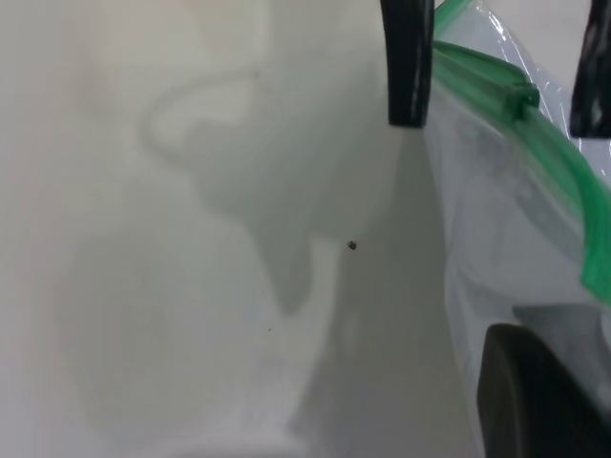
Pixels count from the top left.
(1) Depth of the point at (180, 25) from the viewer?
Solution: It's about 33.2 cm away.
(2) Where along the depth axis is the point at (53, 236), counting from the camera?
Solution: It's 28.2 cm away.
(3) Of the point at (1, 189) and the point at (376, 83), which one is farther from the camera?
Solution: My answer is the point at (376, 83).
